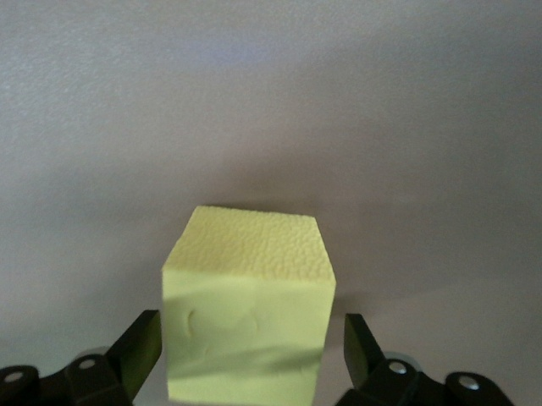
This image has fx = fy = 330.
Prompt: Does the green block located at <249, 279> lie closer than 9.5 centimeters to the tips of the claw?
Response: yes

